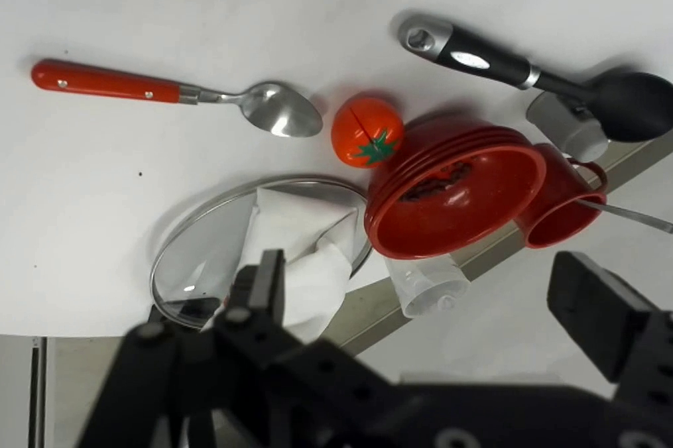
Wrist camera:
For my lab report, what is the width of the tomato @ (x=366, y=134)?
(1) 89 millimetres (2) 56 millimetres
2
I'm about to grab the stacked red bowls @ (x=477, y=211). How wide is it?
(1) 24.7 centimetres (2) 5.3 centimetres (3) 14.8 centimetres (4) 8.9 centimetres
3
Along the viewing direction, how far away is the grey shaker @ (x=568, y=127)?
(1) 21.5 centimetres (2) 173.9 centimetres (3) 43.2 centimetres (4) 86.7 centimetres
3
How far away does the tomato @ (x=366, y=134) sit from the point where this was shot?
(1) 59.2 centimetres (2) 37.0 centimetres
2
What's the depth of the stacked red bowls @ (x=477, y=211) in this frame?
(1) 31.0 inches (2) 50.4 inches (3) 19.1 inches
3
